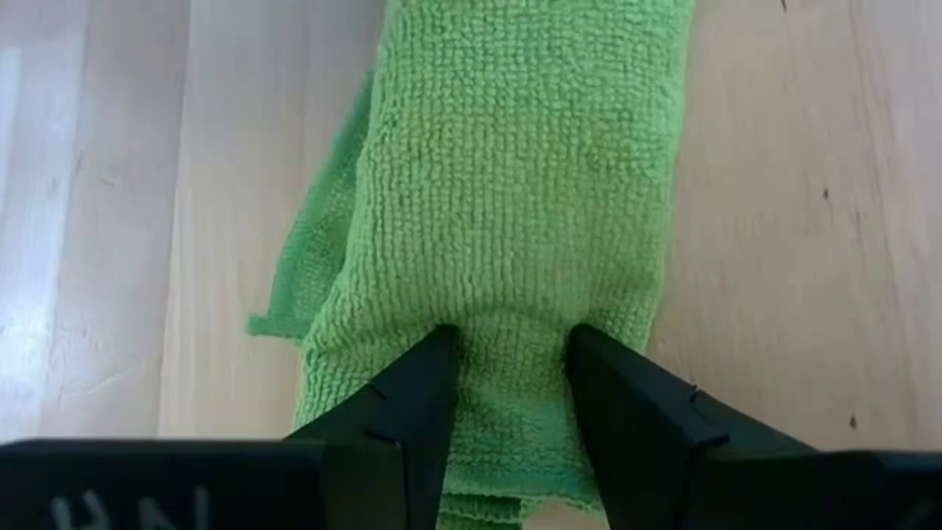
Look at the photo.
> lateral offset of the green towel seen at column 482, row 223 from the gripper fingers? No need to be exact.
9 mm to the left
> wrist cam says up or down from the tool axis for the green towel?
up
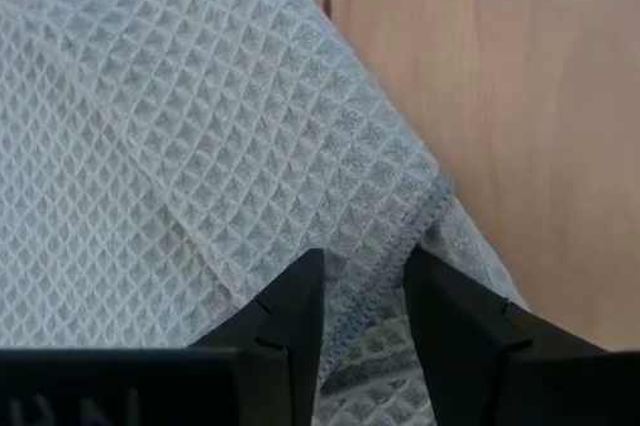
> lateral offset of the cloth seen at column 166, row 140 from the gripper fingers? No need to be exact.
59 mm to the left
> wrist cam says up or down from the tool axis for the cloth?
up
